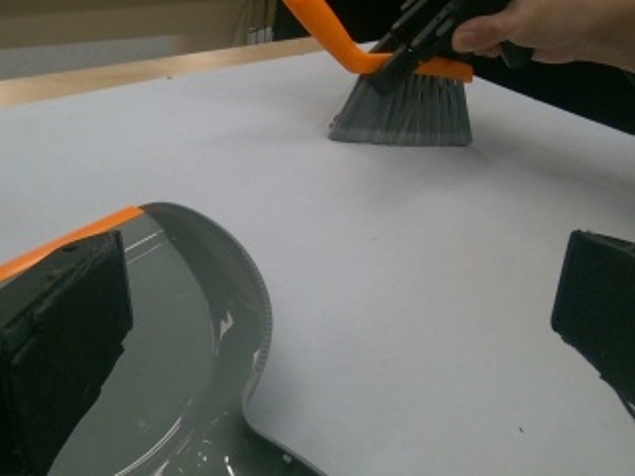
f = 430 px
The estimated depth of the surface at x=181, y=363 from the camera is 19 centimetres.
The estimated depth of the surface at x=36, y=308 from the camera is 6 centimetres.
The estimated depth of the surface at x=258, y=74 from the camera is 48 centimetres.
The estimated depth of the surface at x=219, y=34 from the camera is 173 centimetres.
The estimated depth of the surface at x=485, y=435 from the camera is 19 centimetres.
